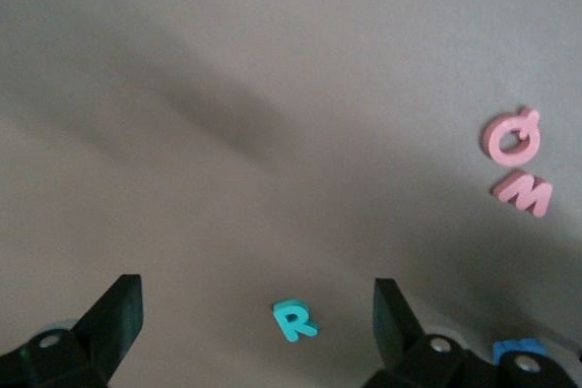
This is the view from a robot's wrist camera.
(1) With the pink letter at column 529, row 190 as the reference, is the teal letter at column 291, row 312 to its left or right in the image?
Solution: left
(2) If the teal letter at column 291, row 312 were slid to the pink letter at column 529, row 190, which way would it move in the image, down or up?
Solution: up
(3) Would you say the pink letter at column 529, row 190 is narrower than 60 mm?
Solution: Yes.
